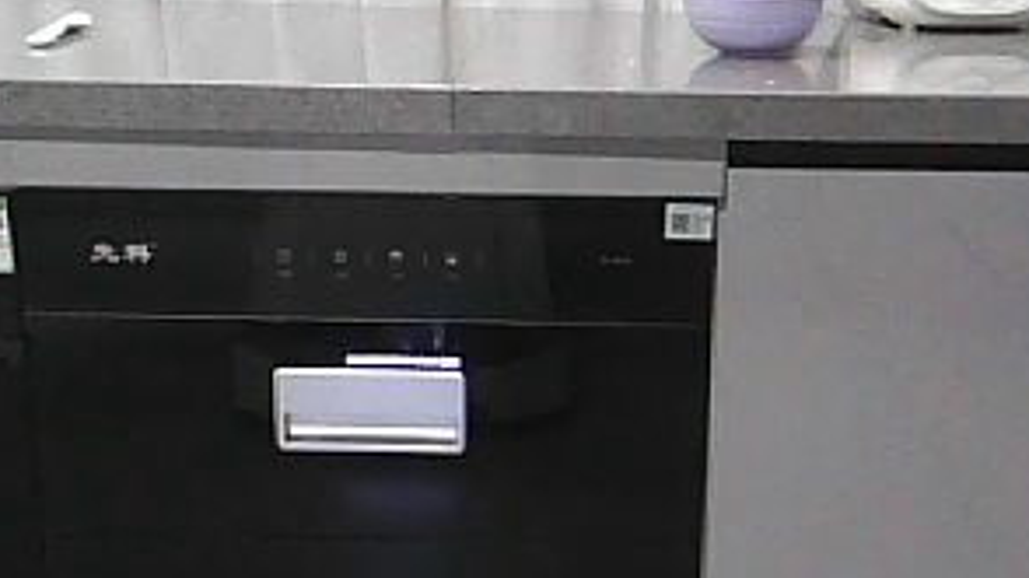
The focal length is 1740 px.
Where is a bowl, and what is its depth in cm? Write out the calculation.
Pixel: (736, 15)
Opposite edges: (691, 19), (817, 19)
Span in the image = 817 − 691 = 126 px
Actual span ≈ 11.3 cm
Depth = focal length × actual span ÷ span in the image = 1740 × 11.3 ÷ 126 = 156.0 cm
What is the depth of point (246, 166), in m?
1.425
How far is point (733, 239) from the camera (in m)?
1.443
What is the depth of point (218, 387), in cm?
149.1
